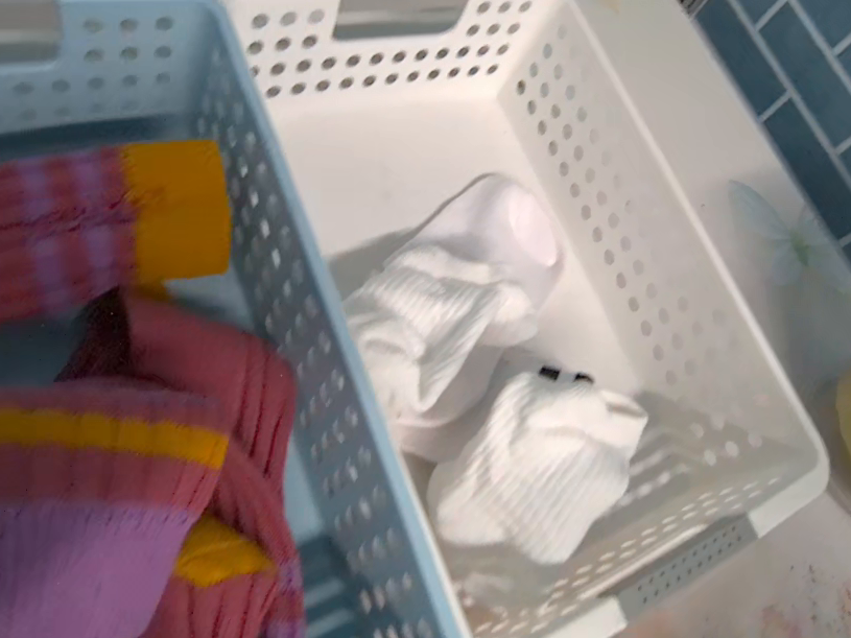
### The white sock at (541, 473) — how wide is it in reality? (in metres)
0.078 m

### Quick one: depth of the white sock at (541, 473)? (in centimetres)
28.6 cm

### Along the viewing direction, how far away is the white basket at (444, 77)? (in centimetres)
42.9 cm

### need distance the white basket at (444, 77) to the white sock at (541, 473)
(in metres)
0.239 m

